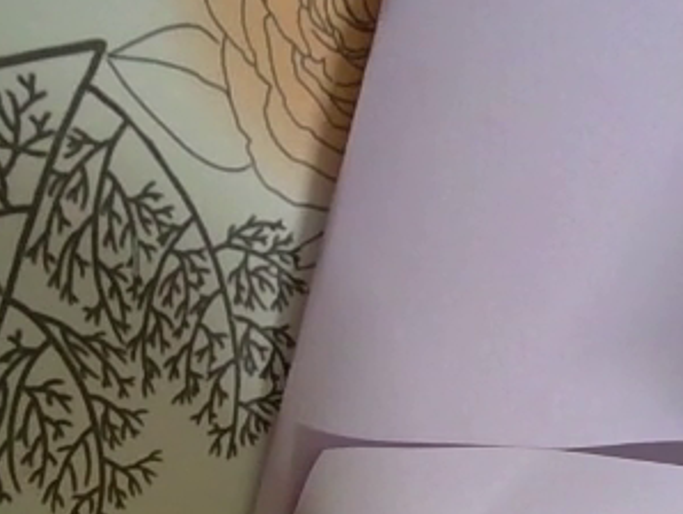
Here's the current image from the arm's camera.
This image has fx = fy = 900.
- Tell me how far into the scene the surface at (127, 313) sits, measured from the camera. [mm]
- The surface at (127, 313) is at a depth of 78 millimetres.
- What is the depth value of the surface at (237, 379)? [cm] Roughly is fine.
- The camera sees the surface at (237, 379) at a depth of 9 centimetres.
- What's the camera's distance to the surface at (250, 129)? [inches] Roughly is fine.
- Along the camera's viewing axis, the surface at (250, 129) is 3 inches out.
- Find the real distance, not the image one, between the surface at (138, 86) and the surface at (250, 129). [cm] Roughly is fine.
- The distance from the surface at (138, 86) to the surface at (250, 129) is 1 centimetre.
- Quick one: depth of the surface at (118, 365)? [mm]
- The estimated depth of the surface at (118, 365) from the camera is 79 millimetres.
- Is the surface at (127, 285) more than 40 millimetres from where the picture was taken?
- Yep
